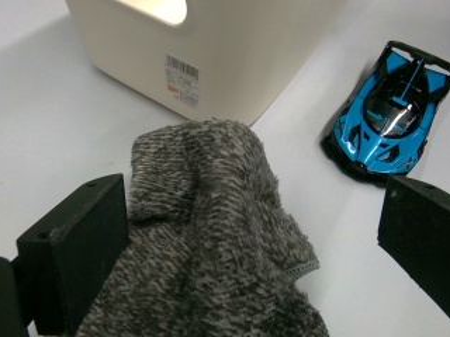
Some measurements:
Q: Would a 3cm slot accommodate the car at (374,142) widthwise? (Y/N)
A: N.
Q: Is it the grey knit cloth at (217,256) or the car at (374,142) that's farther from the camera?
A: The car.
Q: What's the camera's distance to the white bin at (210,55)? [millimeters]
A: 174mm.
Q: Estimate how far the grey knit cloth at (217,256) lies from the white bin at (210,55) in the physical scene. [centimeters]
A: 11.6cm.
